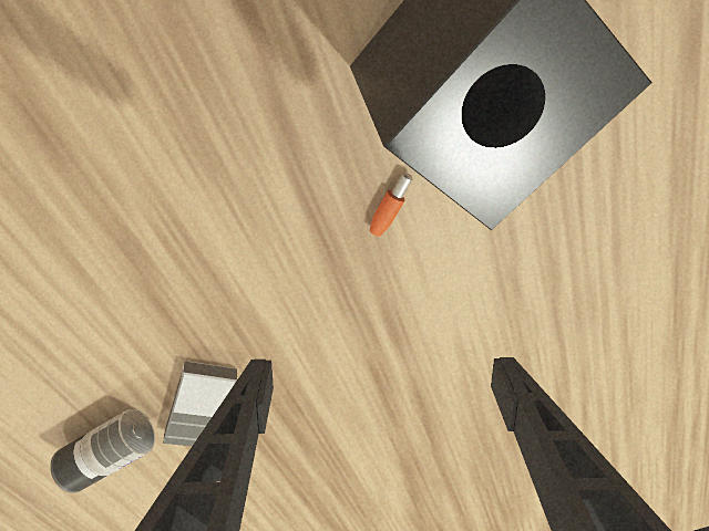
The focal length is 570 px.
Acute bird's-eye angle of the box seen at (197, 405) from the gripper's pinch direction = 69 degrees
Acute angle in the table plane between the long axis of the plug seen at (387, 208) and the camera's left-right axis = 64 degrees
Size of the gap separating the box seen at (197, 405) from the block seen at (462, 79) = 15.9 cm
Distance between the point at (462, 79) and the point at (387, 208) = 10.2 cm
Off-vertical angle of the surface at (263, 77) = 90 degrees
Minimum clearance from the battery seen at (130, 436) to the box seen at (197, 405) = 0.5 cm
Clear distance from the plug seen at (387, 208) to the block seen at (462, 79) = 1.8 cm
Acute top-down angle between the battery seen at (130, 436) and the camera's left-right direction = 32 degrees
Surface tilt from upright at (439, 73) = 0 degrees
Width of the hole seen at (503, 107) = 2.4 cm
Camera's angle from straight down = 37 degrees
